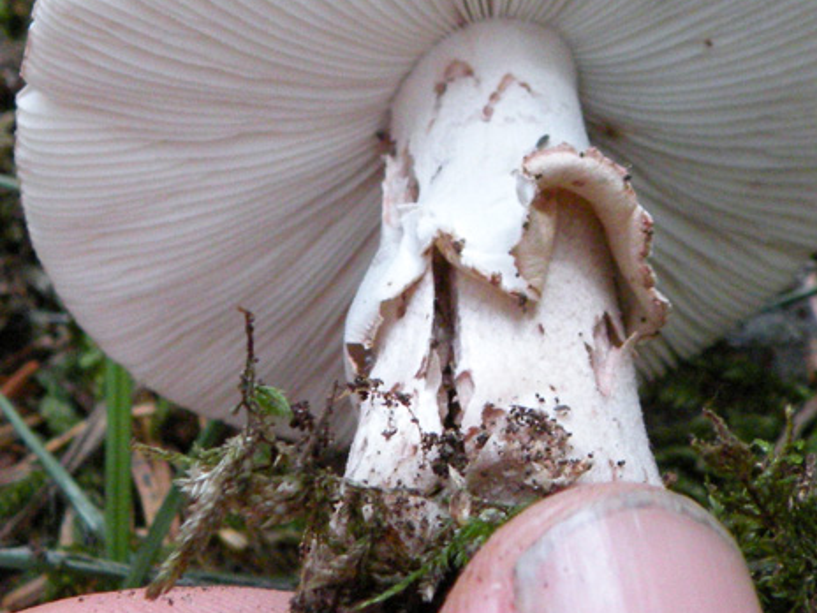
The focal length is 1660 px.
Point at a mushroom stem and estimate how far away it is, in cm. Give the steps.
Location: (500, 280)
Edge pixels: (500, 20), (504, 499)
Apparent size = sqrt((504 - 500)^2 + (499 - 20)^2) = 479 px
Actual size: about 3.1 cm
Distance = focal length * actual size / apparent size = 1660 * 3.1 / 479 = 10.7 cm
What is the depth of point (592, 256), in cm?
11.2
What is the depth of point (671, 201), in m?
0.139
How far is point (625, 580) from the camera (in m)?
0.088
